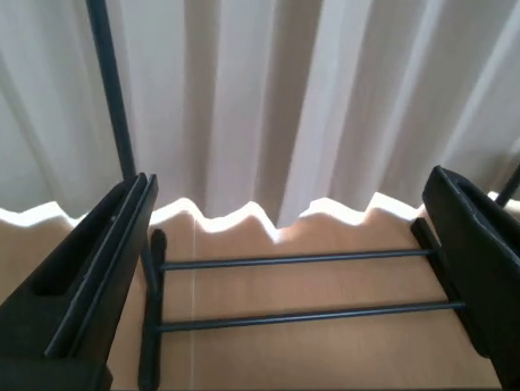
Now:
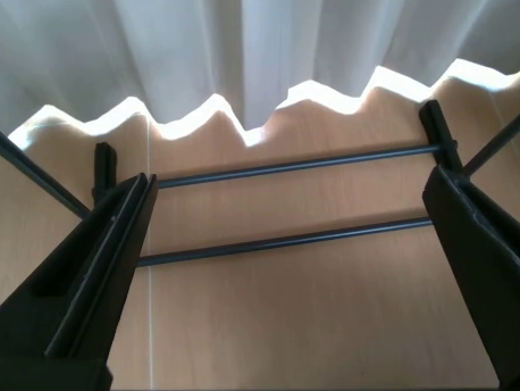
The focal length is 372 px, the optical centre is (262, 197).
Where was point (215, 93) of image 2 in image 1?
[251, 201]
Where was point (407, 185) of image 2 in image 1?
[408, 279]
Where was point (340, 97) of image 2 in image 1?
[348, 211]
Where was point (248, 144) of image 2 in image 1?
[275, 242]
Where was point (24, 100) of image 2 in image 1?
[101, 191]
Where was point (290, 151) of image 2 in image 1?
[311, 248]
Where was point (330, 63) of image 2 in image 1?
[343, 184]
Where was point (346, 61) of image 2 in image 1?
[355, 183]
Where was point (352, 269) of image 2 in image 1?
[371, 344]
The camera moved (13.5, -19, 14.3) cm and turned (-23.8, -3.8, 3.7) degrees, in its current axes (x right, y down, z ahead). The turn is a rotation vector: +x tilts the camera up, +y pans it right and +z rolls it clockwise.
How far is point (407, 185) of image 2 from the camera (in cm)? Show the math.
Match in image 1: (408, 279)
Lens distortion: small
With the camera's turn undone = (408, 279) rotated by (23.8, 3.8, -3.7) degrees = (438, 112)
Shift in y = 112 - 185 = -73 px
Pixels from centre = 112 - 197 = -85 px
Depth = (focal length · move down - pixels from centre · move ahead) / shift = (372 · (-19) - (-85) · 14.3) / (-73) = (-7068 - (-1215.5)) / (-73) = -5852.5 / (-73) = 80.2 cm
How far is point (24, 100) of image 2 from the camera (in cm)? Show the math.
Match in image 1: (101, 191)
Lens distortion: small
With the camera's turn undone = (101, 191) rotated by (23.8, 3.8, -3.7) degrees = (111, 39)
Shift in x = 111 - 24 = 87 px
Pixels from centre = 111 - 262 = -151 px
Depth = (focal length · move right - pixels from centre · move ahead) / shift = (372 · 13.5 - (-151) · 14.3) / 87 = (5022 - (-2159.3)) / 87 = 7181.3 / 87 = 82.5 cm
